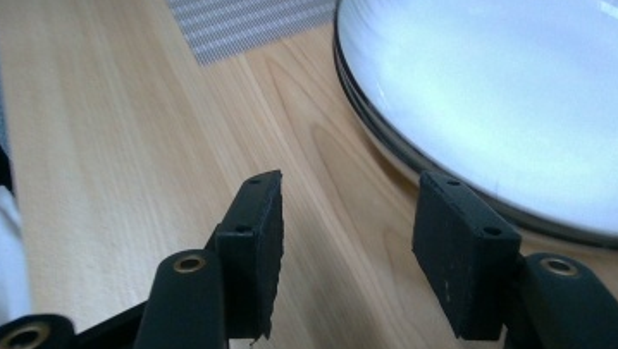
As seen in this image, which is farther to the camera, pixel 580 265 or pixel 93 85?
pixel 93 85

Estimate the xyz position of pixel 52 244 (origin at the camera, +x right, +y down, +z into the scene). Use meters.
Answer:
(-0.098, 0.027, 0.142)

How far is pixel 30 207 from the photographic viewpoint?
151mm

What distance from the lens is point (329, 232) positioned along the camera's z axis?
0.14 meters

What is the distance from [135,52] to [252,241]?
0.563 ft

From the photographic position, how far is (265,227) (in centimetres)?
8.0

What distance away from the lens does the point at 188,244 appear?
14.2 centimetres

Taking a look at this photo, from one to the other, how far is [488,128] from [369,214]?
6.4 centimetres

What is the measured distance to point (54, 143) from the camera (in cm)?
16.9

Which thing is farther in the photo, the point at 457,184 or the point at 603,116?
the point at 603,116

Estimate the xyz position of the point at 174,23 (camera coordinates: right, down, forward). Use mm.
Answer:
(-76, -86, 214)

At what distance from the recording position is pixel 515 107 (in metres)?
0.16

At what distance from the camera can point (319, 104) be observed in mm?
180

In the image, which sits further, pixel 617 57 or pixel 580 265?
pixel 617 57

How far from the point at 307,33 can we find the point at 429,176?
14.4cm

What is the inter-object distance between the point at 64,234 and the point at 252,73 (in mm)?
111

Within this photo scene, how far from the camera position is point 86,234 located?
145mm
